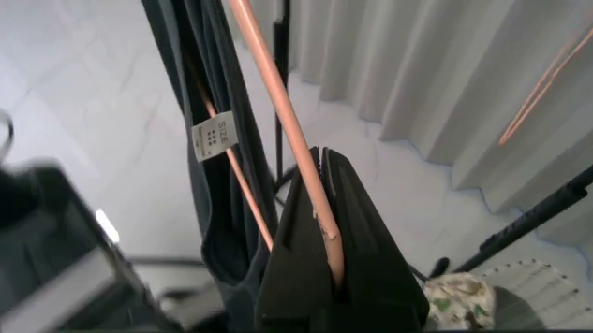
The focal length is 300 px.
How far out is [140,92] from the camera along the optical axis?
1.666 m

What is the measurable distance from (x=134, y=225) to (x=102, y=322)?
914 mm

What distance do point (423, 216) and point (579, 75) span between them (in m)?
0.701

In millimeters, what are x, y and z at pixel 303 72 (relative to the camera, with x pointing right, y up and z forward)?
(38, 549, 1763)

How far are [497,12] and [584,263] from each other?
1.045 meters

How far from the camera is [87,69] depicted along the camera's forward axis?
5.820 feet

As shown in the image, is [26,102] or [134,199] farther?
[26,102]

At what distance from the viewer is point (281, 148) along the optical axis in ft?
3.778

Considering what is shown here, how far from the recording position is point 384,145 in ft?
5.017

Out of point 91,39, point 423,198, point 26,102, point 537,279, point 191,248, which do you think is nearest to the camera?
point 537,279

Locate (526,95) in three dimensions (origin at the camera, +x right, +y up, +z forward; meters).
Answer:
(0.756, 0.233, 0.988)

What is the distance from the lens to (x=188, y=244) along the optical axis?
45.85 inches

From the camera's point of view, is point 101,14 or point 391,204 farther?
point 101,14

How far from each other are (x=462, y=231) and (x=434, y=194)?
195 mm

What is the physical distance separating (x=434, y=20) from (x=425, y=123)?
0.468 meters

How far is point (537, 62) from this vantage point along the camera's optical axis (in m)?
0.933

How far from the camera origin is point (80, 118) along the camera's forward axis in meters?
1.544

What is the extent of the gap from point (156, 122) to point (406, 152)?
49.81 inches

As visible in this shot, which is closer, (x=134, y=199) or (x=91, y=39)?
(x=134, y=199)

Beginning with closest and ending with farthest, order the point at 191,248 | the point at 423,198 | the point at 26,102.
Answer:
the point at 191,248, the point at 423,198, the point at 26,102

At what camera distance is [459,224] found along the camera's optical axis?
4.206 feet

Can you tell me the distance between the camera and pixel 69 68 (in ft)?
5.832

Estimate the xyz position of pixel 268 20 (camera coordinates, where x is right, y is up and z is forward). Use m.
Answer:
(-0.155, 0.810, 1.664)
